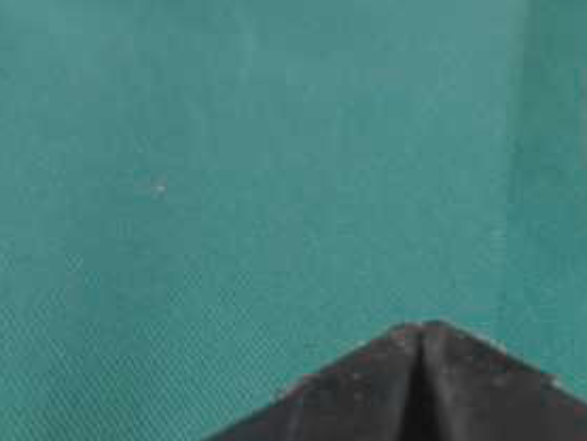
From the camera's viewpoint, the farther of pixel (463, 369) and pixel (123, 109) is pixel (123, 109).
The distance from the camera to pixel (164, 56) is 35.8 cm.
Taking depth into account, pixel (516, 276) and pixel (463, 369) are 24.1 cm apart.
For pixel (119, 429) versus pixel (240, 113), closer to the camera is pixel (119, 429).
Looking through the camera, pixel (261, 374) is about 30.1 cm away.
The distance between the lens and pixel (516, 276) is 34.0 cm.
